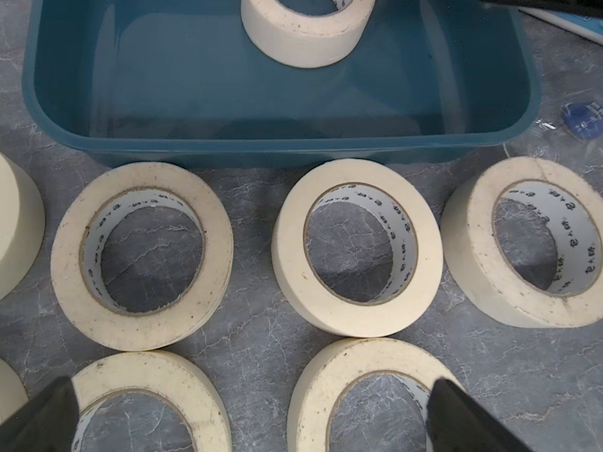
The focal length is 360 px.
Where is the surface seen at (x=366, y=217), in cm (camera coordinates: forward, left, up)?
(29.9, -4.9, 0.7)

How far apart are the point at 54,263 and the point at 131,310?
60 mm

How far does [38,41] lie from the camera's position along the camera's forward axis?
0.661 ft

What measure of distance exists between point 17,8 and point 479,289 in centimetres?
44.2

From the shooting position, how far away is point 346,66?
0.327 meters

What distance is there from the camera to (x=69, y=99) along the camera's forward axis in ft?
0.777

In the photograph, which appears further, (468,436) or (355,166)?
(355,166)

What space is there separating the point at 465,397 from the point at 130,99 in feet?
0.950

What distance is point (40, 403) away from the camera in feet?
0.271

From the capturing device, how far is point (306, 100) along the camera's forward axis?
1.018 ft

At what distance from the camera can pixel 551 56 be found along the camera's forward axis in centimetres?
38.4

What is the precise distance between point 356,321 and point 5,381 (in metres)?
0.222

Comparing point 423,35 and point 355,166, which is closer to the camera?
point 355,166

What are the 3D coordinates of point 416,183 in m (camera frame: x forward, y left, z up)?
(0.316, -0.092, 0.035)

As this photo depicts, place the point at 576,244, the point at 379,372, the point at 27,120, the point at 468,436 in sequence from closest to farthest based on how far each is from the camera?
the point at 468,436
the point at 379,372
the point at 27,120
the point at 576,244

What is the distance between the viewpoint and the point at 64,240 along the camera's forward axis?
211mm

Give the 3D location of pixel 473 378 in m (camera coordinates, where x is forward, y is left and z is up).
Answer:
(0.287, -0.118, -0.100)

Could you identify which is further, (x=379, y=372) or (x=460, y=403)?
(x=379, y=372)

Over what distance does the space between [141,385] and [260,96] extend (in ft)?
0.729

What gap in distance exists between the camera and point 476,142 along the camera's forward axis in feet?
0.815

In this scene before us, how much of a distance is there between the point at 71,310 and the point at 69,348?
4.3 cm

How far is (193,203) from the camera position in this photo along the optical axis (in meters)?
0.235

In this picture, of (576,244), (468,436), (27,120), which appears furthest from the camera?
(576,244)
